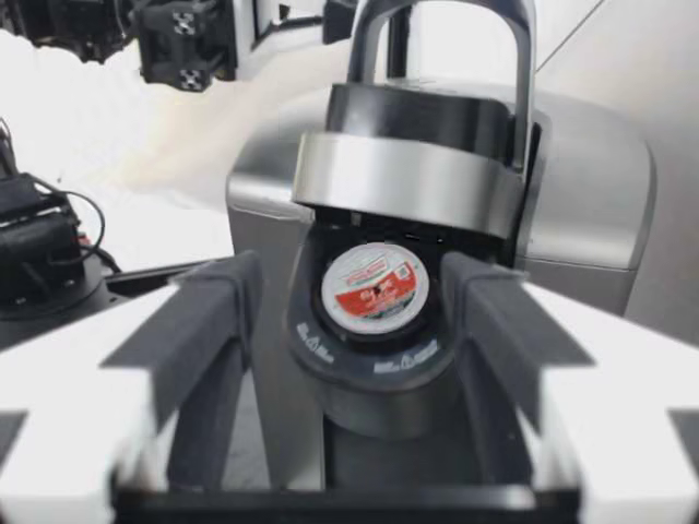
depth to the capsule located at x=372, y=286: 304 millimeters
the spot at pixel x=345, y=376 distance from lens: 301 millimeters
the spot at pixel x=378, y=165 camera range: 313 millimeters
the spot at pixel x=431, y=325 vs the spot at pixel x=215, y=236 closest: The spot at pixel x=431, y=325
